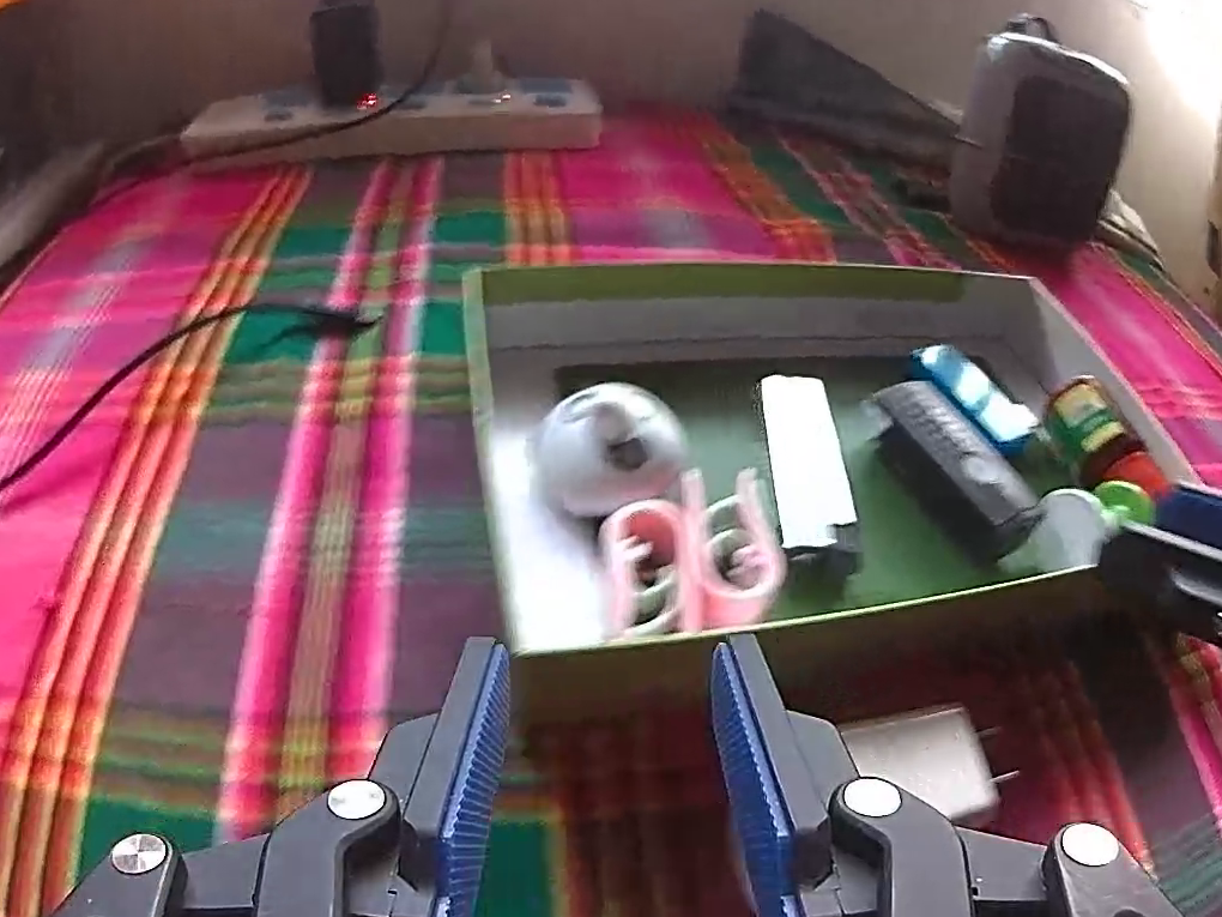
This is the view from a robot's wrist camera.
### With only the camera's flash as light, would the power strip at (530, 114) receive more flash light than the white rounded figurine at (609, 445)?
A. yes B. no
B

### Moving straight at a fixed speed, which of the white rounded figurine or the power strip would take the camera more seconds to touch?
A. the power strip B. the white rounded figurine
A

